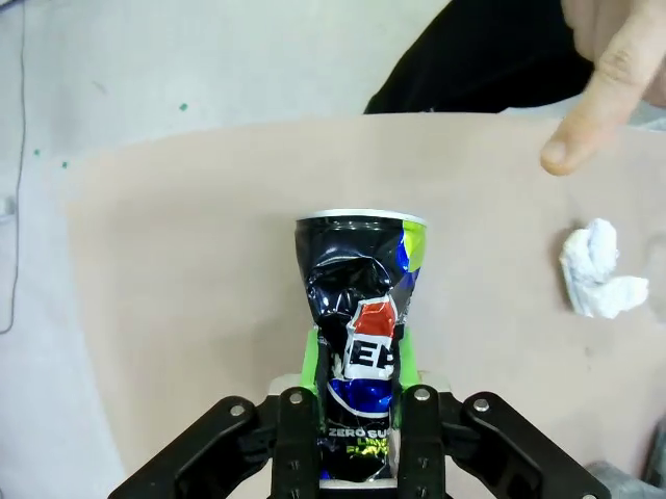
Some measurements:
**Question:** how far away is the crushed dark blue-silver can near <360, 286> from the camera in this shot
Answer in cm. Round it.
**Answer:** 13

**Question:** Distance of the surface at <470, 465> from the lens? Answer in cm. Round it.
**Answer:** 10

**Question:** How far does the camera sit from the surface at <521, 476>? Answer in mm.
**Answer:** 77

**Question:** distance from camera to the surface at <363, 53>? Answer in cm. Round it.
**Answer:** 112

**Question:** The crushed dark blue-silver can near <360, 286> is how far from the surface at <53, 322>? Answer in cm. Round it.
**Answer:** 111

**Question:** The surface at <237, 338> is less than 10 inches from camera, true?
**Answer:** Yes

